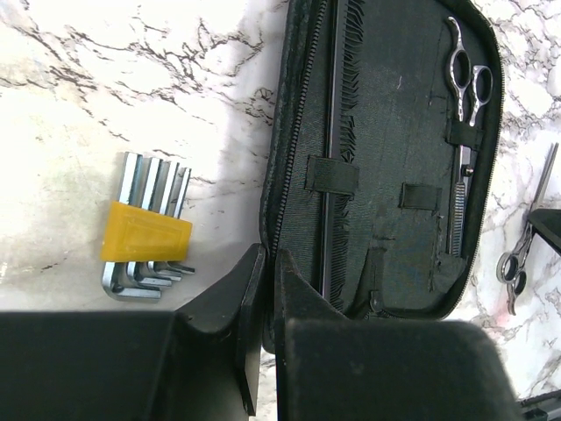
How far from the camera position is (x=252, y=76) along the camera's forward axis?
6.28 inches

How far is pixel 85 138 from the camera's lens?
12.8 centimetres

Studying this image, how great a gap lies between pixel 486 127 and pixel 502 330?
195 millimetres

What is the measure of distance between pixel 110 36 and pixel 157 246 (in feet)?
0.270

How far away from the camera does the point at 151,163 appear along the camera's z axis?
0.444 feet

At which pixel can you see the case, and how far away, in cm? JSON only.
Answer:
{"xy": [394, 132], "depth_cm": 19.9}

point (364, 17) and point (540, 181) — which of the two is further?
point (540, 181)

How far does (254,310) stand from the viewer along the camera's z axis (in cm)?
10.1

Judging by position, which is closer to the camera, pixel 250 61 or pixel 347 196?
pixel 250 61

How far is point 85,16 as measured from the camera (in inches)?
4.85

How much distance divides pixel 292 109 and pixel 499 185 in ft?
0.721

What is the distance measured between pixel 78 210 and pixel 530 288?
395mm

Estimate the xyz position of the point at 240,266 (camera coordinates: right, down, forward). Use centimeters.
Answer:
(-1.4, 1.7, 11.7)

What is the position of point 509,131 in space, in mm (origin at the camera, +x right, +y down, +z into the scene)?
(190, -70, 284)

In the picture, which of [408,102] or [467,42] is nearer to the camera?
[408,102]

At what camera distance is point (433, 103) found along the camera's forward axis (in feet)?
0.708

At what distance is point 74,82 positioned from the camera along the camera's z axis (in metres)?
0.124

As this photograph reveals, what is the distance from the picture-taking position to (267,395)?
0.187 metres
